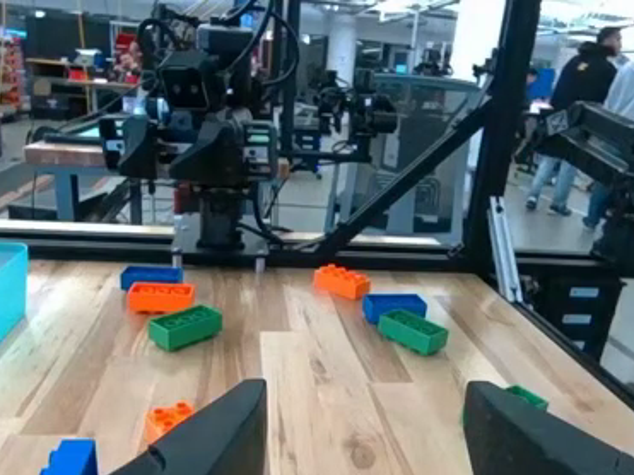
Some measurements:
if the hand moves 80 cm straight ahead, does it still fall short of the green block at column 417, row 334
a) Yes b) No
b

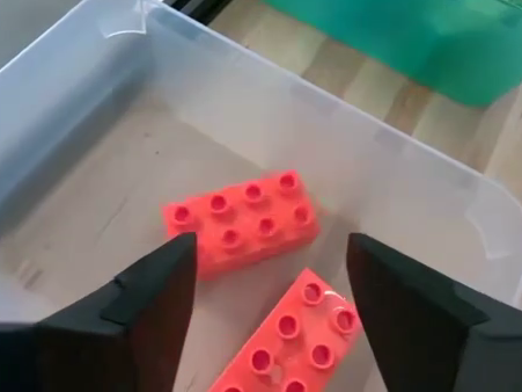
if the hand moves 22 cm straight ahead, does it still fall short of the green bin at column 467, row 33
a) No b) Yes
a

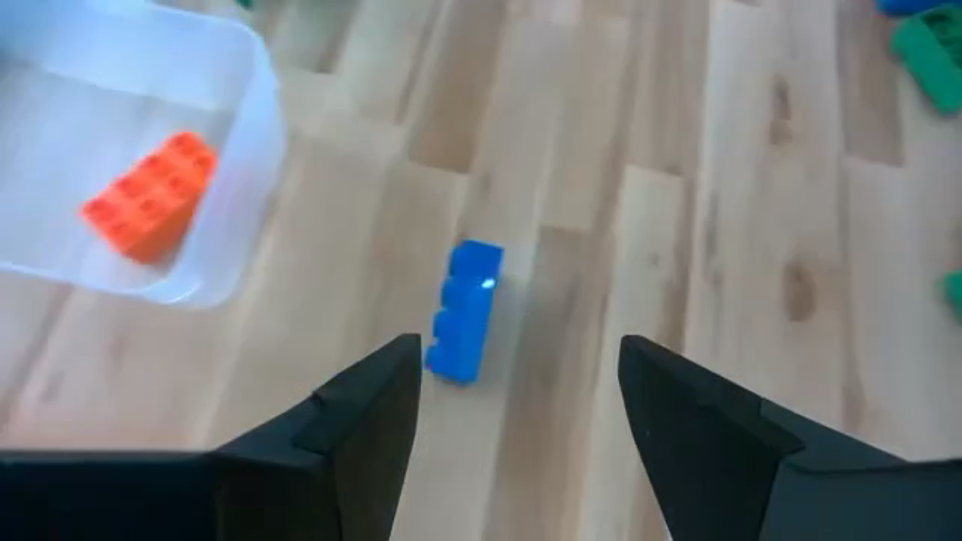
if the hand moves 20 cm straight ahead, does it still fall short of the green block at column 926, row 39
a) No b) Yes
b

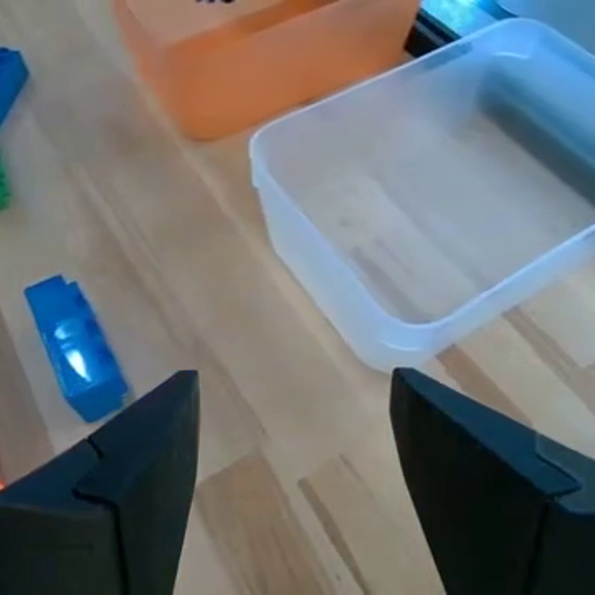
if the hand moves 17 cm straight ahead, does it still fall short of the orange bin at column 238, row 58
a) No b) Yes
b

